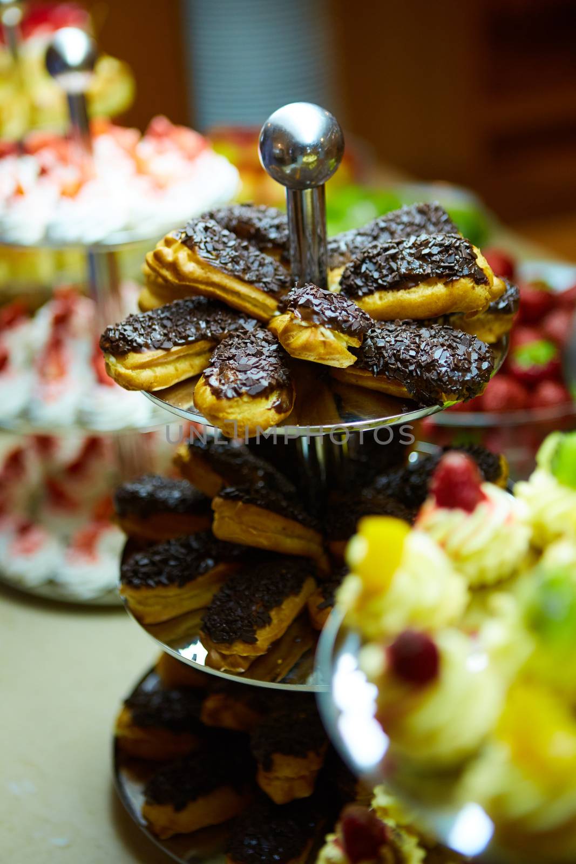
Find the depth of the chrome ball finial at (302, 145). Measure in mm. Format: JSON
=> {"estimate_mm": 639}
Looking at this photo, what's the depth of the glass serving tier at (324, 404)? Measure in mm. Format: JSON
=> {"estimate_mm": 647}
Which sits closer to the camera, pixel (295, 675) or the yellow fruit piece at (377, 551), in this frame? Format: JSON
=> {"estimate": "yellow fruit piece at (377, 551)"}
